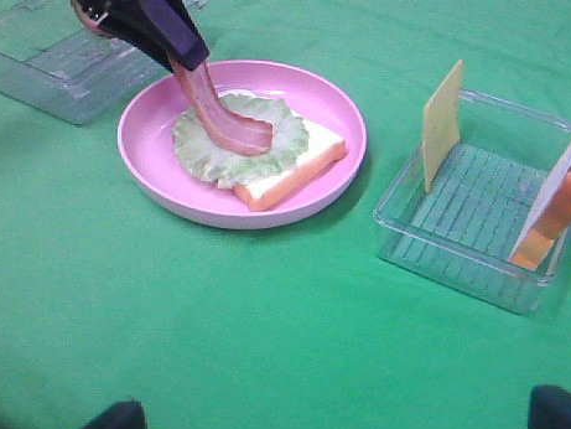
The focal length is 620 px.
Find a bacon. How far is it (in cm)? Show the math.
Position in the image: (243, 135)
Endpoints: (171, 66), (264, 153)
Apparent span = √((264 - 171)² + (153 - 66)²) = 127 px
True span ≈ 9.5 cm
Depth = focal length × true span / apparent span = 620 × 9.5 / 127 = 46.4 cm
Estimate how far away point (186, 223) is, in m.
0.484
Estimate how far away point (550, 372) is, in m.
0.419
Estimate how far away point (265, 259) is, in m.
0.466
